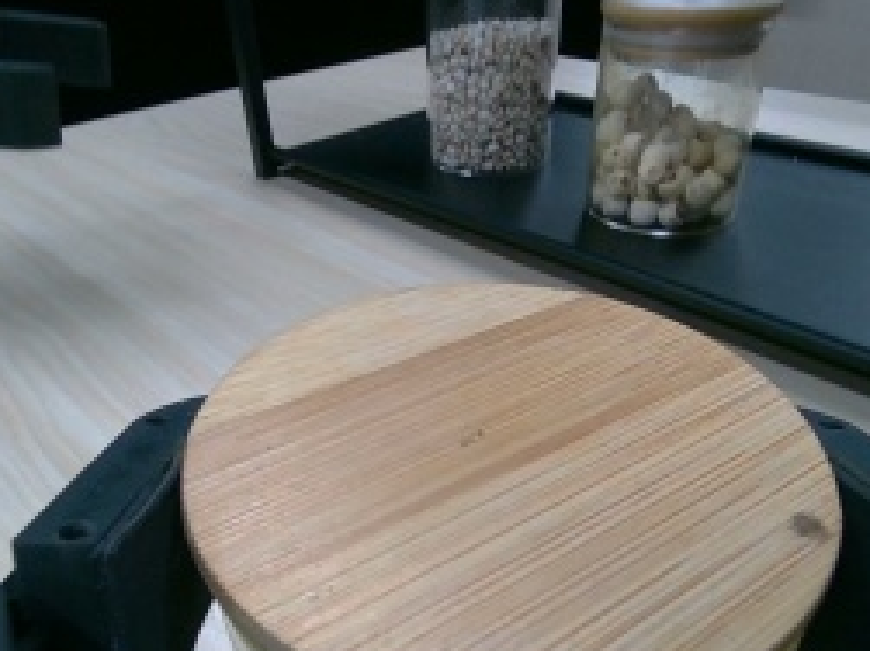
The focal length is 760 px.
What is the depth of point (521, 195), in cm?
39.7
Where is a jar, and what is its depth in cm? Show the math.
Pixel: (511, 496)
Endpoints: (192, 545), (837, 545)
Span in the image = 837 - 192 = 645 px
Physical span ≈ 5.8 cm
Distance = focal length * physical span / span in the image = 760 * 5.8 / 645 = 6.8 cm
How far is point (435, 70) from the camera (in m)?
0.408
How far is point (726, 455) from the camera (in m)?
0.078
